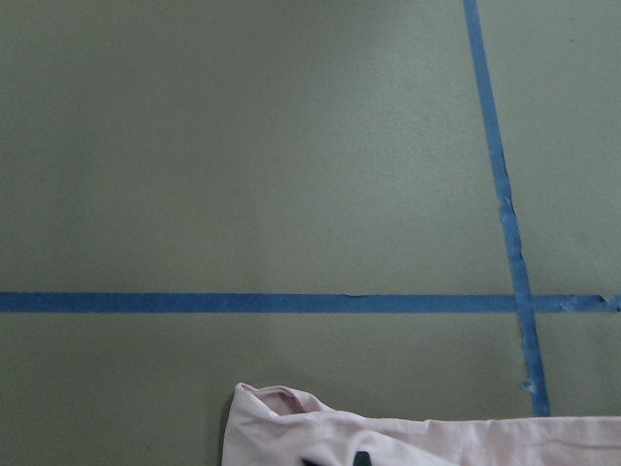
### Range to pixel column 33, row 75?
26.1 cm

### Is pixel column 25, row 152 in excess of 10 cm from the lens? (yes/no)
Yes

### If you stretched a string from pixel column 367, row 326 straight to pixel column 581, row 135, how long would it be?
19.6 cm

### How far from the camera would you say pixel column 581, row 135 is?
29.6 cm

